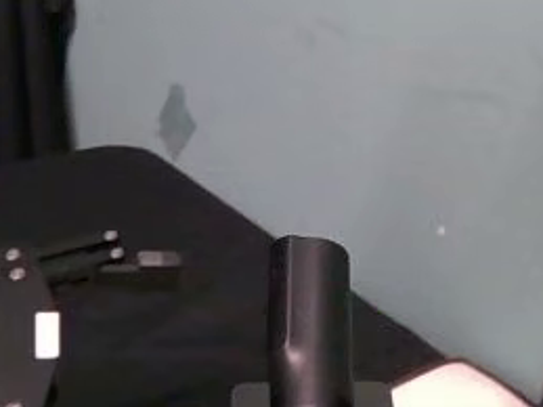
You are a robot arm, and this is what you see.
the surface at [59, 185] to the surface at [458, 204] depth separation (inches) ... 9.9
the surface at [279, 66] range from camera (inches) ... 24.4
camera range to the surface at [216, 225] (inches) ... 26.9
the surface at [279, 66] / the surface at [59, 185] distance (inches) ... 10.1
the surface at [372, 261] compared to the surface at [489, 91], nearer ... surface at [489, 91]
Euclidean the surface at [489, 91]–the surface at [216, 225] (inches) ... 11.3
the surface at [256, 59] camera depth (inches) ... 25.4
